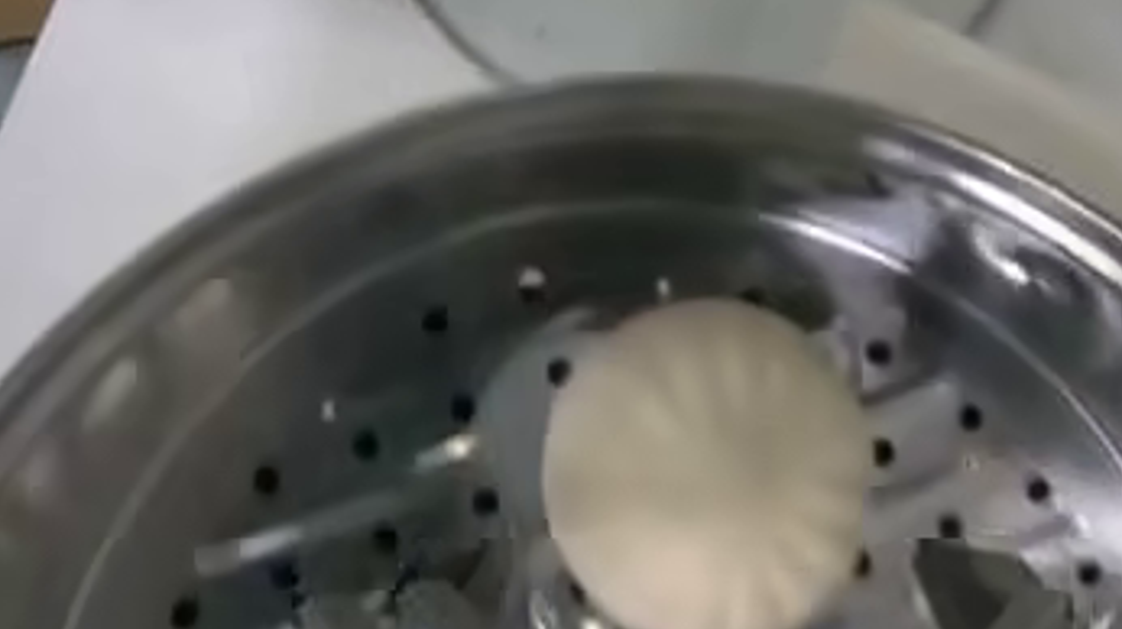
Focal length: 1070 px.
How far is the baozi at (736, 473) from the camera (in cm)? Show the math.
True size ≈ 7.0 cm
Opposite edges: (543, 473), (870, 473)
Size in the image = 870 − 543 = 327 px
Depth = focal length × true size ÷ size in the image = 1070 × 7.0 ÷ 327 = 22.9 cm
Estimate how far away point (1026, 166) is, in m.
0.20
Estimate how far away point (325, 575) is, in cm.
24.9
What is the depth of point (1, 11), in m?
1.12
